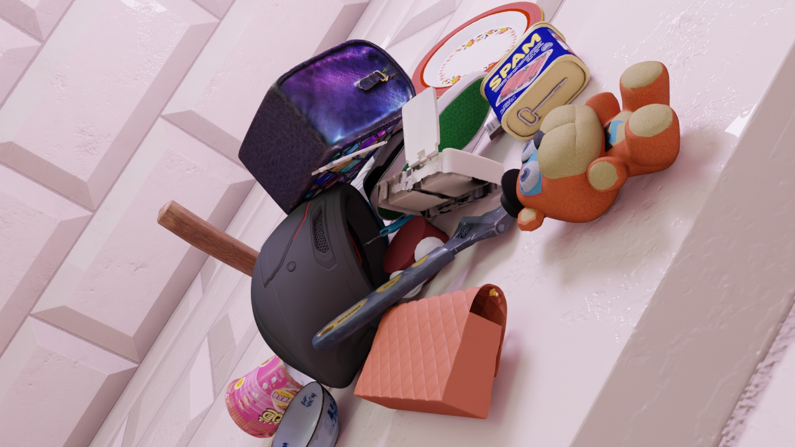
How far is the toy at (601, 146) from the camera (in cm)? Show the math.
Edge pixels: (502, 206), (669, 86)
Real span parallel to the image plane: about 17.5 cm
Span in pixels = sqrt((669 - 502)^2 + (206 - 86)^2) = 206 px
Focal length: about 570 px
Depth = focal length * real span / span in pixels = 570 * 17.5 / 206 = 48.4 cm
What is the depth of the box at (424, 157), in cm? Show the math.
Edge pixels: (316, 173), (432, 87)
Real span parallel to the image plane: about 17.0 cm
Span in pixels = sqrt((432 - 316)^2 + (173 - 87)^2) = 144 px
Depth = focal length * real span / span in pixels = 570 * 17.0 / 144 = 67.3 cm
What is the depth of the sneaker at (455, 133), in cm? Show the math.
Edge pixels: (485, 73), (379, 217)
Real span parallel to the image plane: about 24.0 cm
Span in pixels = sqrt((485 - 379)^2 + (217 - 73)^2) = 179 px
Depth = focal length * real span / span in pixels = 570 * 24.0 / 179 = 76.4 cm
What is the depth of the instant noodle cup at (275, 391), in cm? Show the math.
Edge pixels: (286, 363), (238, 427)
Real span parallel to the image plane: about 11.3 cm
Span in pixels = sqrt((286 - 238)^2 + (427 - 363)^2) = 80 px
Depth = focal length * real span / span in pixels = 570 * 11.3 / 80 = 80.5 cm
